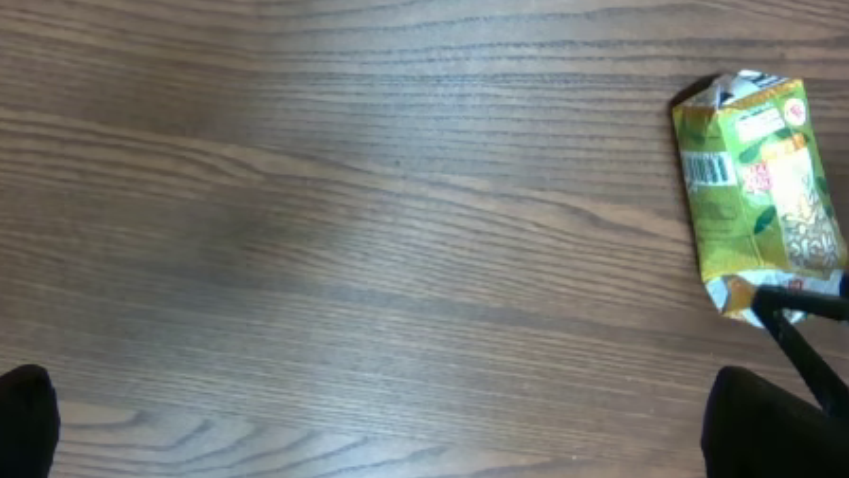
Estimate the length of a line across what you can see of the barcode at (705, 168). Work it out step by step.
Physical size ≈ 2.6 cm
Endpoints: (685, 168), (732, 168)
Apparent size = 732 − 685 = 47 px
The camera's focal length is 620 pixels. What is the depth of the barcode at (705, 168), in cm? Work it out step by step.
Depth = focal length × physical size ÷ apparent size = 620 × 2.6 ÷ 47 = 34.3 cm
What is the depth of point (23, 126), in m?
0.328
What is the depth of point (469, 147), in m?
0.349
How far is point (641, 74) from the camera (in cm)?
35.1
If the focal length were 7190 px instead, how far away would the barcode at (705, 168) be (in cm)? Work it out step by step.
Depth = focal length × physical size ÷ apparent size = 7190 × 2.6 ÷ 47 = 397.7 cm
